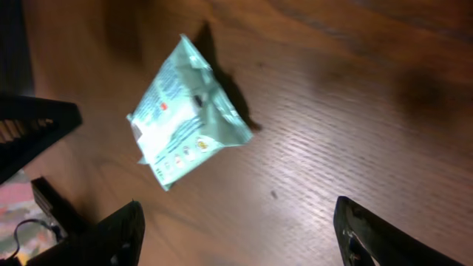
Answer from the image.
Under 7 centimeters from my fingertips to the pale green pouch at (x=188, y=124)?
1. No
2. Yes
1
